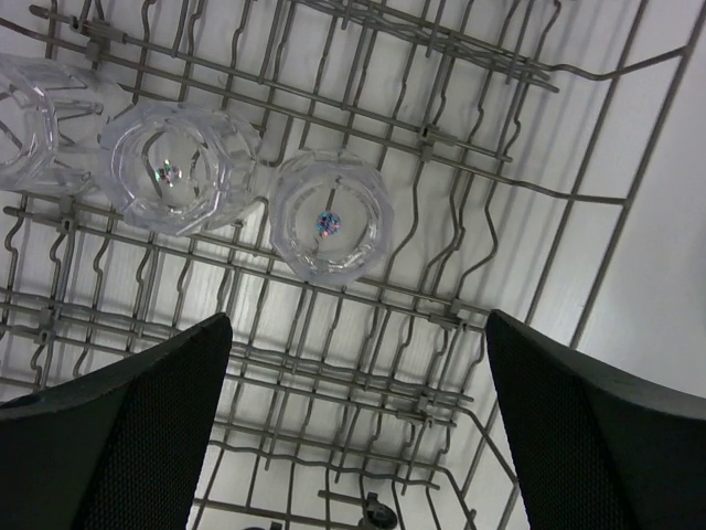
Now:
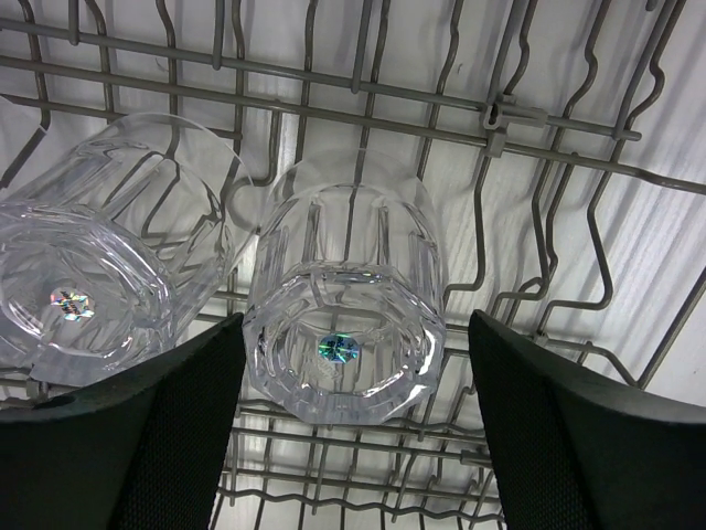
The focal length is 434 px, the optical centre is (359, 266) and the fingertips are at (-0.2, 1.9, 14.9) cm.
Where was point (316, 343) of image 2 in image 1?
[315, 216]
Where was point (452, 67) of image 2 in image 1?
[402, 105]
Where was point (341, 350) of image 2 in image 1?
[330, 225]
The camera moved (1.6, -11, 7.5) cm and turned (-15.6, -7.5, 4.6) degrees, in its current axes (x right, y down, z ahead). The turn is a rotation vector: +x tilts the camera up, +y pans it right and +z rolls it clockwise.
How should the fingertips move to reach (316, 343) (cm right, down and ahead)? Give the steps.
In image 1: (315, 216)
Lens distortion: small
With the camera's turn undone = (315, 216) rotated by (15.6, 7.5, -4.6) degrees = (362, 91)
Disparity in y = 91 - 343 = -252 px
Pixels from centre = 91 - 266 = -175 px
Depth = (focal length * move down - pixels from centre * move ahead) / disparity = (434 * (-11) - (-175) * 7.5) / (-252) = (-4774 - (-1312.5)) / (-252) = -3461.5 / (-252) = 13.7 cm
Right of the camera = (x - centre x) * depth / focal length = (316 - 359) * 13.7 / 434 = -1.4 cm
Down from the camera = (y - centre y) * depth / focal length = (343 - 266) * 13.7 / 434 = 2.4 cm
Offset = (right, down, depth) - fingertips = (-1.4, 2.4, 13.7) - (-0.2, 1.9, 14.9) = (-1.2, 0.5, -1.2) cm
Would closing now pinch that exact spot? yes
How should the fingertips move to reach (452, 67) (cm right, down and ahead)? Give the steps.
In image 1: (402, 105)
Lens distortion: small
With the camera's turn undone = (402, 105) rotated by (15.6, 7.5, -4.6) degrees = (452, -61)
Disparity in y = -61 - 67 = -128 px
Pixels from centre = -61 - 266 = -327 px
Depth = (focal length * move down - pixels from centre * move ahead) / disparity = (434 * (-11) - (-327) * 7.5) / (-128) = (-4774 - (-2452.5)) / (-128) = -2321.5 / (-128) = 18.1 cm
Right of the camera = (x - centre x) * depth / focal length = (452 - 359) * 18.1 / 434 = 3.9 cm
Down from the camera = (y - centre y) * depth / focal length = (67 - 266) * 18.1 / 434 = -8.3 cm
Offset = (right, down, depth) - fingertips = (3.9, -8.3, 18.1) - (-0.2, 1.9, 14.9) = (4.1, -10.2, 3.2) cm
Would closing now pinch that exact spot? no
